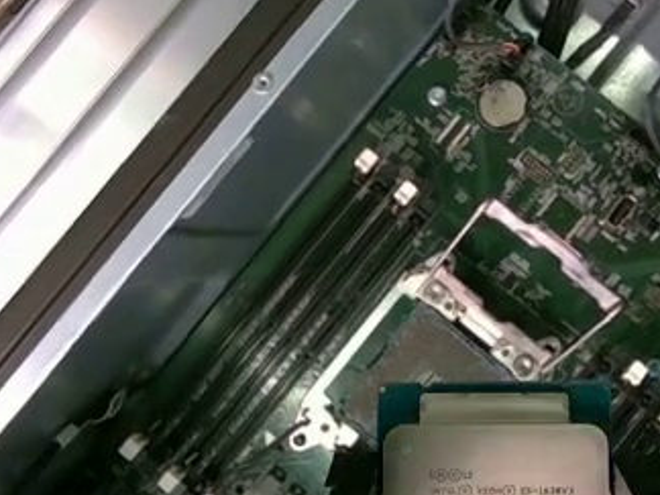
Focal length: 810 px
Depth reading at the socket seen at x=404, y=355? A rough figure will do.
It's about 34 centimeters away.

Of the two, the spot at x=282, y=131 and the spot at x=520, y=190, which is closest to the camera?
That's the spot at x=282, y=131.

Let me know the depth of the cpu cover seen at x=485, y=322. A rough figure will do.
Depth: 32 centimeters.

What's the distance to the spot at x=536, y=347 from the camera position? A rough figure will do.
The camera is 32 centimeters from the spot at x=536, y=347.

hey which is further back, the spot at x=290, y=371 or the spot at x=104, y=345
That's the spot at x=290, y=371.

